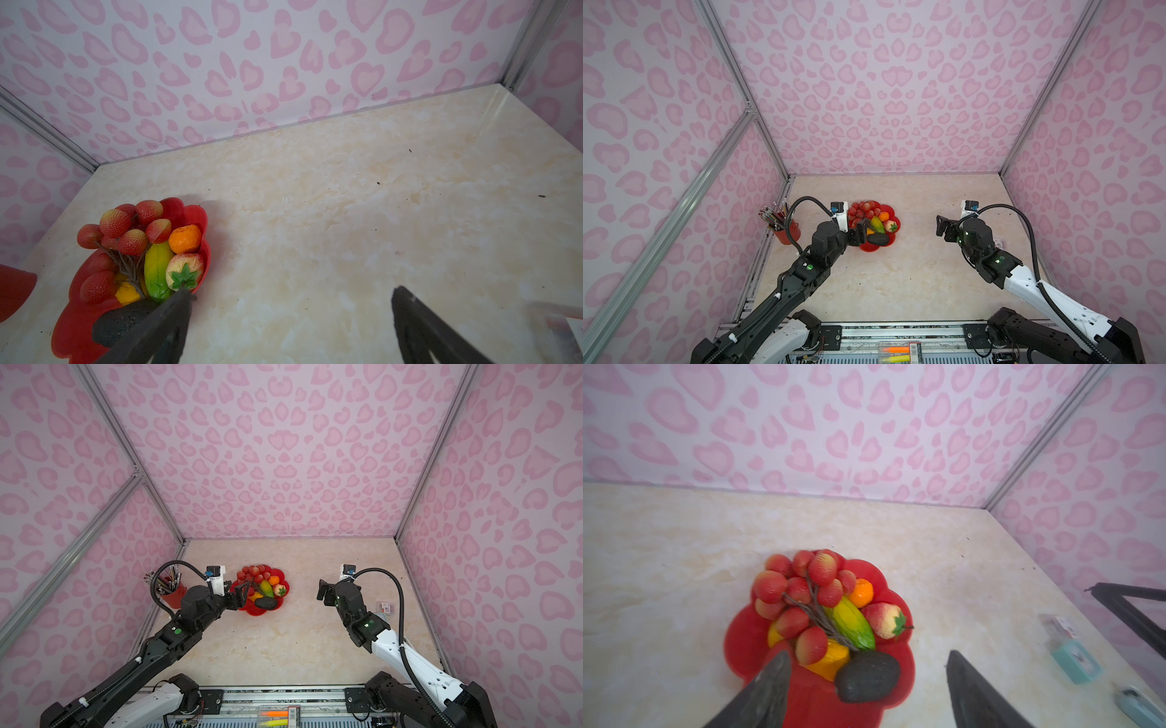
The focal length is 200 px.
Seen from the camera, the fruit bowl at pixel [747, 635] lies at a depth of 264 millimeters.
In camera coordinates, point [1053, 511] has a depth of 653 millimeters.
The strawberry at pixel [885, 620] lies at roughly 302 millimeters from the camera.
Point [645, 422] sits 371 millimeters from the camera.
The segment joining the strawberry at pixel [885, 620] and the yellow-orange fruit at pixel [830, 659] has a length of 89 millimeters.
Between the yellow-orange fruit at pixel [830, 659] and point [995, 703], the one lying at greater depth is the yellow-orange fruit at pixel [830, 659].
